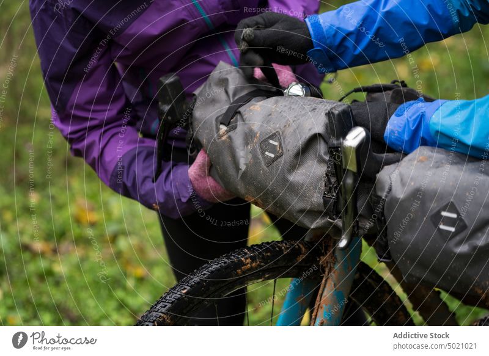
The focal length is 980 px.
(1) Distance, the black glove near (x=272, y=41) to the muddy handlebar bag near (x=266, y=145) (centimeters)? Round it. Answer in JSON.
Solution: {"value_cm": 17}
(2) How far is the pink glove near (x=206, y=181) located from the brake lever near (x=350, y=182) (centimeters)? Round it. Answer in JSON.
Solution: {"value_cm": 32}
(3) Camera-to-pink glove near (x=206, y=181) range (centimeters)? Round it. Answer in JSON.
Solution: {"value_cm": 163}
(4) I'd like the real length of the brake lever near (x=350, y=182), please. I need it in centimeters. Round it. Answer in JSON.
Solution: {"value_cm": 17}
